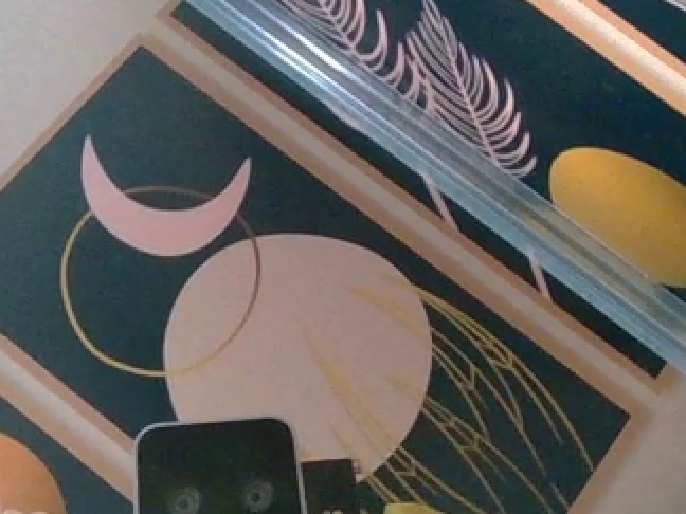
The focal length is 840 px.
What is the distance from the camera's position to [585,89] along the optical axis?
0.659 m

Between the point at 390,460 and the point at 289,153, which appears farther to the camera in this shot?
the point at 289,153

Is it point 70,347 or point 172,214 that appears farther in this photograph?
point 172,214

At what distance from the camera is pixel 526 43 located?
65.7 cm

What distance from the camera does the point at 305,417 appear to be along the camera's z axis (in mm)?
766

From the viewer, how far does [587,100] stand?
666mm

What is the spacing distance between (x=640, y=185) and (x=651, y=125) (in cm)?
7.9

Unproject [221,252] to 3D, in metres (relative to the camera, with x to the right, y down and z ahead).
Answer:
(-0.117, -0.003, 0.801)

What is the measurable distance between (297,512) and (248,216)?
620 mm

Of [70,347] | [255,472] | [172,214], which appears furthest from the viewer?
[172,214]

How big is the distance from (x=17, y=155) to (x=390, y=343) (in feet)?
1.316

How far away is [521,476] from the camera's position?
2.539 ft

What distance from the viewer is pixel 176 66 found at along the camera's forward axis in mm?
848

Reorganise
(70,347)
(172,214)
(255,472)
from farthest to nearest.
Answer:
1. (172,214)
2. (70,347)
3. (255,472)

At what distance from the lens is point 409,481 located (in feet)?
2.497

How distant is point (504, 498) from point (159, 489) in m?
0.617

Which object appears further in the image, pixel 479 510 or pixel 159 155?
pixel 159 155

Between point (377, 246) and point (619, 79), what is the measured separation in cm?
28.5

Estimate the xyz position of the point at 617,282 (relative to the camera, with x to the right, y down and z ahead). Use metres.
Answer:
(0.263, 0.025, 0.814)

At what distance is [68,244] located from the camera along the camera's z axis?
2.572 ft

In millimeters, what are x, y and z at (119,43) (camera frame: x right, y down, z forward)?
(-225, -214, 846)

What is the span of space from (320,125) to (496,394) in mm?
316

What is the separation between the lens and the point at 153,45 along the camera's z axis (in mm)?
851
